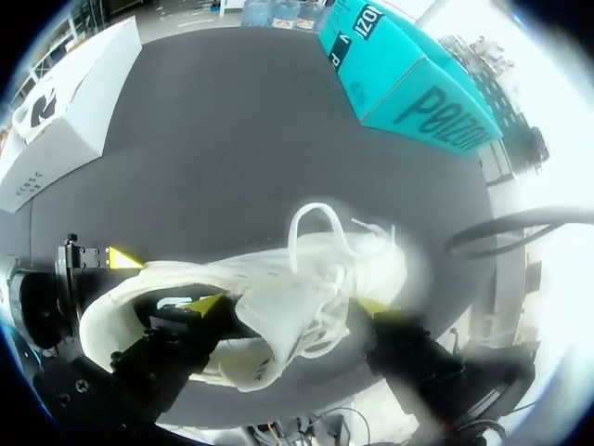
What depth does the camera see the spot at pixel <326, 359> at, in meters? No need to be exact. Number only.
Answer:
0.19
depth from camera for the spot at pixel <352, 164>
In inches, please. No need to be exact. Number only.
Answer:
10
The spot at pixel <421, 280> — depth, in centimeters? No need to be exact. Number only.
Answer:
25
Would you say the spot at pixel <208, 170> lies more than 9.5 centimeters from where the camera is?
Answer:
yes
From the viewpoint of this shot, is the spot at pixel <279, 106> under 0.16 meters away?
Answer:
no
